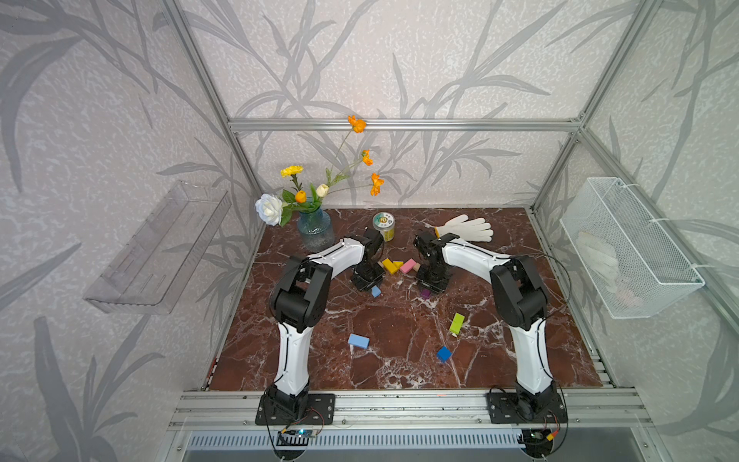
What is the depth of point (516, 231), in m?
1.156
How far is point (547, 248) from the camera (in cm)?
113.8
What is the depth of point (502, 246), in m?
1.104
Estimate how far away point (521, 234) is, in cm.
114.7
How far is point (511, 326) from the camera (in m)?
0.578
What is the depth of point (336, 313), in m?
0.929
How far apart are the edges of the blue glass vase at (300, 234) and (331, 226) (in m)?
0.112
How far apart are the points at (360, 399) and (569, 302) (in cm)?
76.0
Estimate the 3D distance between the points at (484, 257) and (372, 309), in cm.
45.6
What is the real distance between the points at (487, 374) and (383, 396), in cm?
30.4
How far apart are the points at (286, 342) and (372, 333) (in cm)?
35.3
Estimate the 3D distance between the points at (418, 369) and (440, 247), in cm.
37.0
